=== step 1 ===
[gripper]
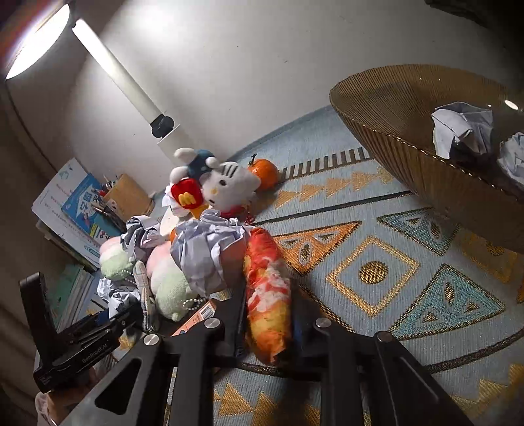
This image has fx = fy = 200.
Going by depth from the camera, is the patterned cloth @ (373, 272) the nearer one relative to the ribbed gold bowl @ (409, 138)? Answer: yes
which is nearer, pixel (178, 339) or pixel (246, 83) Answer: pixel (178, 339)
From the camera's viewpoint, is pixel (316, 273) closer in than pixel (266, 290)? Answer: no
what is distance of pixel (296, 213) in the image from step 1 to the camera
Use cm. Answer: 18.4 centimeters
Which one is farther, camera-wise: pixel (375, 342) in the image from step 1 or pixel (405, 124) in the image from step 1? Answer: pixel (405, 124) in the image from step 1
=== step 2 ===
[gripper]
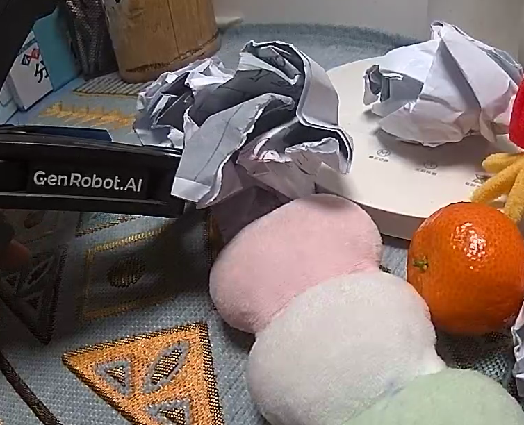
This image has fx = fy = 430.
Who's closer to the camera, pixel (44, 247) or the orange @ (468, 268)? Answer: the orange @ (468, 268)
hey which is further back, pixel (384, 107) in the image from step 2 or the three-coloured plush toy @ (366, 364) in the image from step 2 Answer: pixel (384, 107) in the image from step 2
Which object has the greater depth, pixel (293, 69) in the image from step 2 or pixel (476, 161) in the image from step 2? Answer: pixel (476, 161) in the image from step 2
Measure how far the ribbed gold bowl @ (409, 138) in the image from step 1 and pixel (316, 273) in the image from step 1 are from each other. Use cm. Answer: 17.5 centimeters
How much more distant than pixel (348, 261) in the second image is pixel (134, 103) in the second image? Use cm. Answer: 19.7 centimeters
